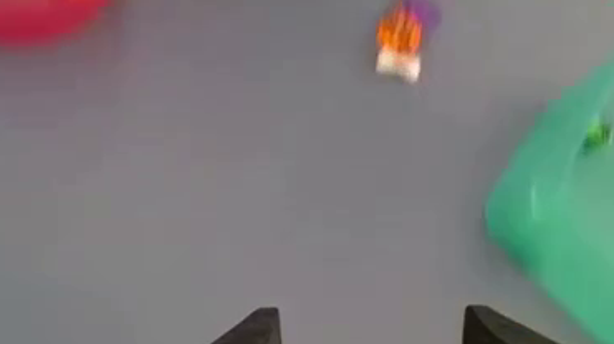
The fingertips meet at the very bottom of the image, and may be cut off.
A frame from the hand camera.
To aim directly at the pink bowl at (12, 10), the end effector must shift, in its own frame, up.
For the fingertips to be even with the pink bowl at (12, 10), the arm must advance 131 mm.
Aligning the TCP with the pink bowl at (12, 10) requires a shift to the left.
